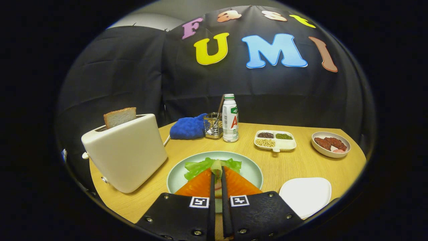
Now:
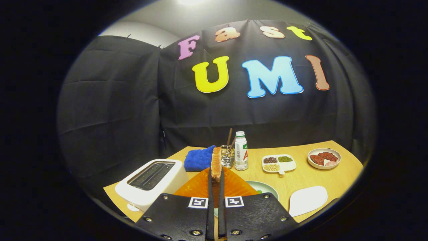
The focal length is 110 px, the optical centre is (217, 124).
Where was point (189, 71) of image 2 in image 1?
[191, 47]
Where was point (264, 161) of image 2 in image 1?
[258, 135]
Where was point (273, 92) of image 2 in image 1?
[274, 63]
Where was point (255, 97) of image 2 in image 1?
[255, 67]
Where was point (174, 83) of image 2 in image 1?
[177, 59]
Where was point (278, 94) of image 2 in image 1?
[279, 66]
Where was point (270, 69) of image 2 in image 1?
[271, 43]
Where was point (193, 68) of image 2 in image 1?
[194, 44]
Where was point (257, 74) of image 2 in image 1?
[257, 47]
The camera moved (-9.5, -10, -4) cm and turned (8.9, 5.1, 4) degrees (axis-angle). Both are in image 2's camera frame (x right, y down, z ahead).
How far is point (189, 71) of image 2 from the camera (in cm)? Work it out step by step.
Match in image 1: (191, 47)
Lens distortion: too large to triangulate
Depth ≈ 80.1 cm
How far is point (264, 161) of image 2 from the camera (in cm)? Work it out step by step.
Match in image 1: (258, 135)
Lens distortion: too large to triangulate
Depth ≈ 48.5 cm
